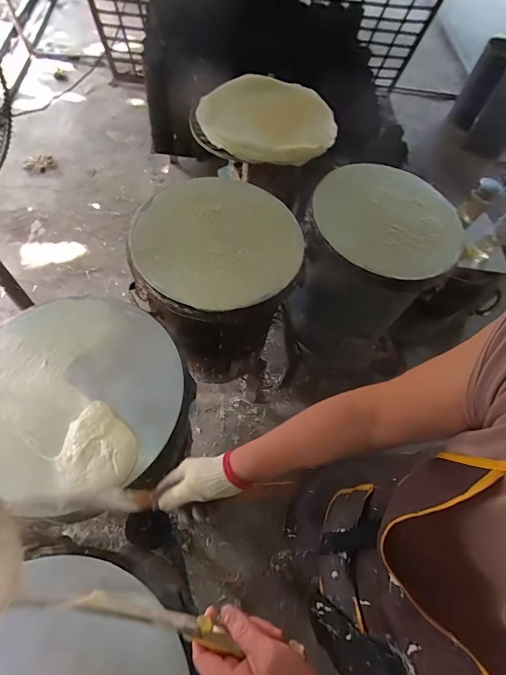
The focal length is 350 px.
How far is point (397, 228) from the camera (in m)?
0.892
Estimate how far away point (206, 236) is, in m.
0.780
